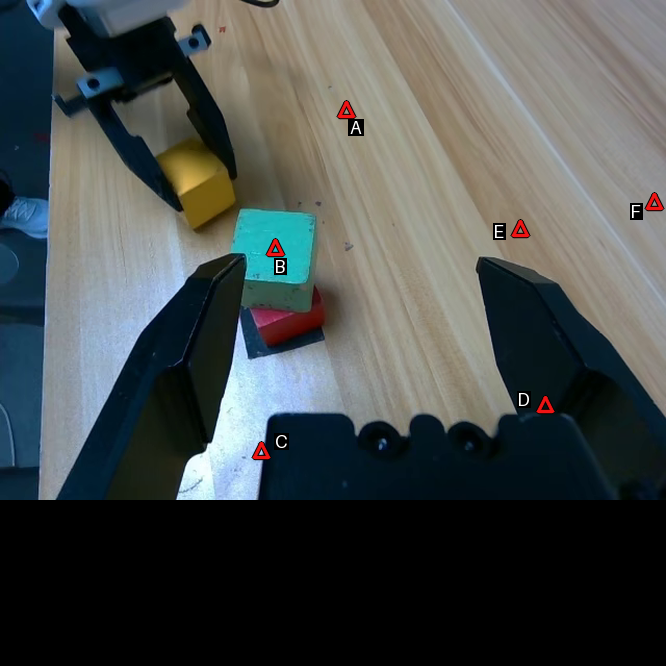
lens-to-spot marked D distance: 89 mm
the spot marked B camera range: 213 mm
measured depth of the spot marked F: 310 mm
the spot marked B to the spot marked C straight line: 114 mm
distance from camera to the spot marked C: 227 mm
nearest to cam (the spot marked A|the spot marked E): The spot marked E
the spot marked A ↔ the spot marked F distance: 256 mm
